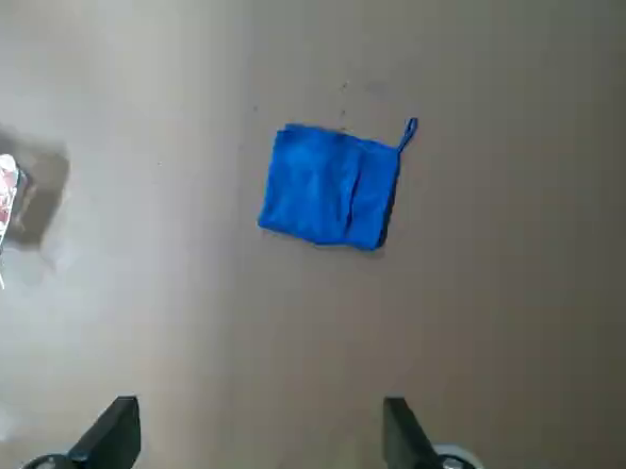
Operator: what correction lines the end effector up with the cloth at pixel 331,183? horizontal and vertical
(in cm)
Robot: right 6.7 centimeters, up 10.7 centimeters
Operator: Would the hand remain short of the cloth at pixel 331,183 following a 90 centimeters forward move along its axis?
Robot: nope
